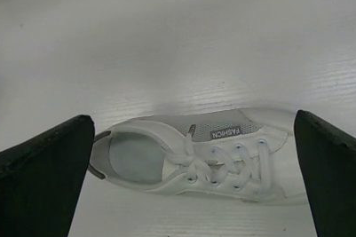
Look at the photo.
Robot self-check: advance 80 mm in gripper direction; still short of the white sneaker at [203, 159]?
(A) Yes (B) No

B

